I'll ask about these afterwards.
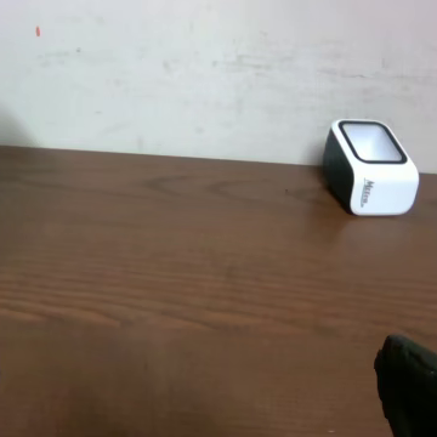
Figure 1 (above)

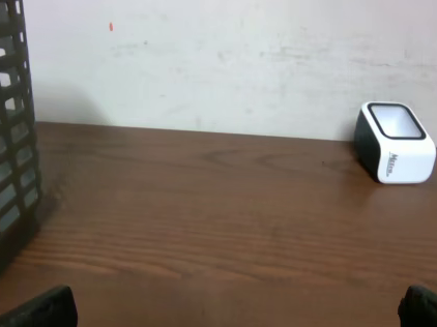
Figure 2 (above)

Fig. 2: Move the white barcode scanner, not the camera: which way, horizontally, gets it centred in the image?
Left.
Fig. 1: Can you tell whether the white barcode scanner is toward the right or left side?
Right.
